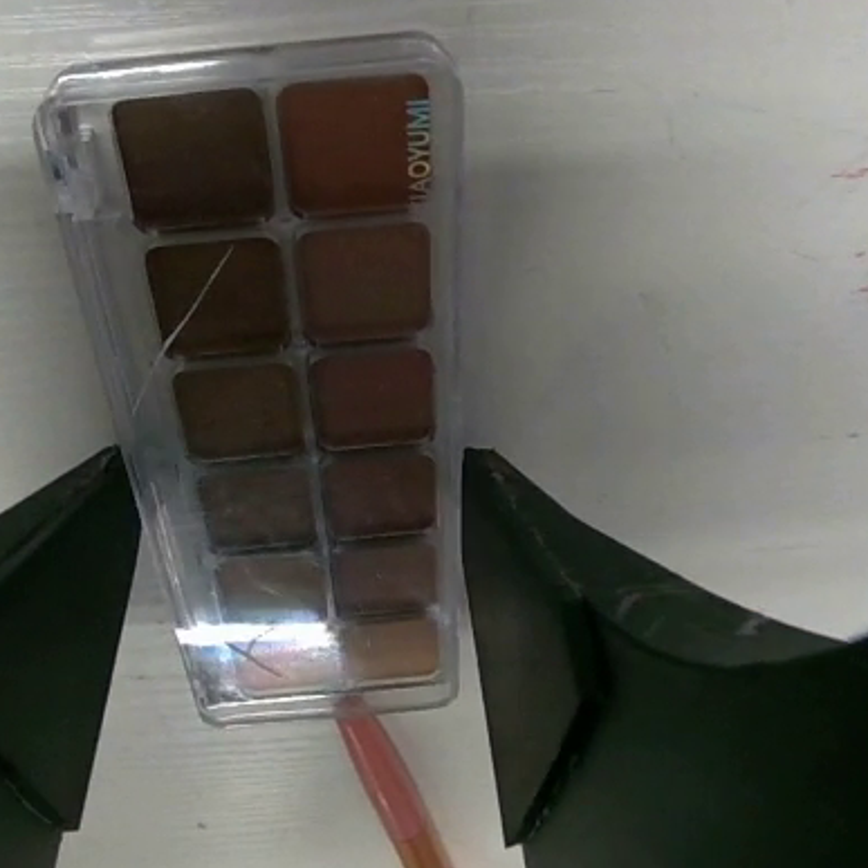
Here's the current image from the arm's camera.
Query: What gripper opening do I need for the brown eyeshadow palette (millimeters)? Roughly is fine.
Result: 52 mm
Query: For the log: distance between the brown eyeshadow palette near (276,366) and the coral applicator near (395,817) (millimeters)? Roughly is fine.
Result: 143 mm
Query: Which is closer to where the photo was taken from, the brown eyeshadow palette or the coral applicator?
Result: The brown eyeshadow palette
